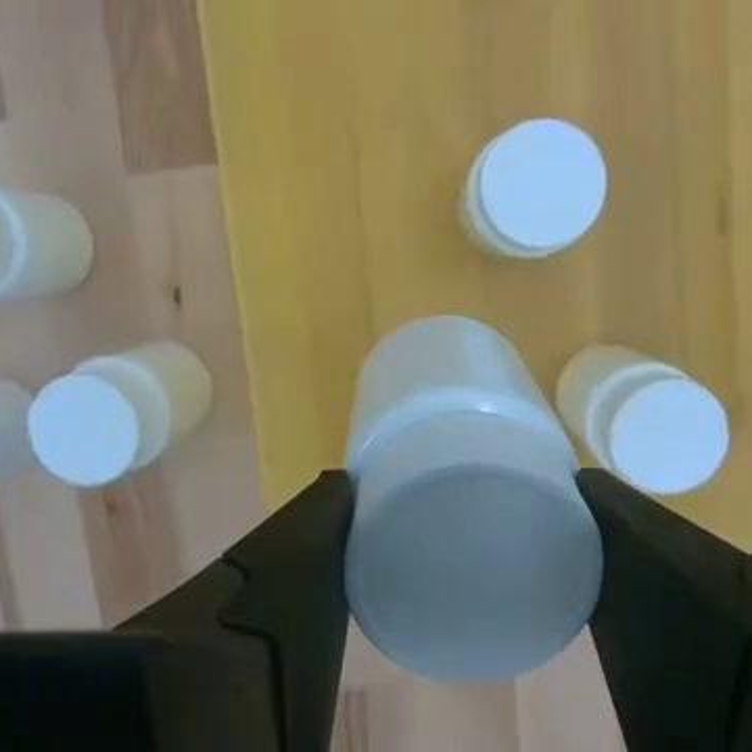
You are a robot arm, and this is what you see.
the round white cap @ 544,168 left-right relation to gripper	right
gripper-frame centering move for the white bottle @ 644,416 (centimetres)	right 6.2 and down 2.5
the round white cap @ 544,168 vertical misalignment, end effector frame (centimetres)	up 4.5
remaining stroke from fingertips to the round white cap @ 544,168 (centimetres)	10.2
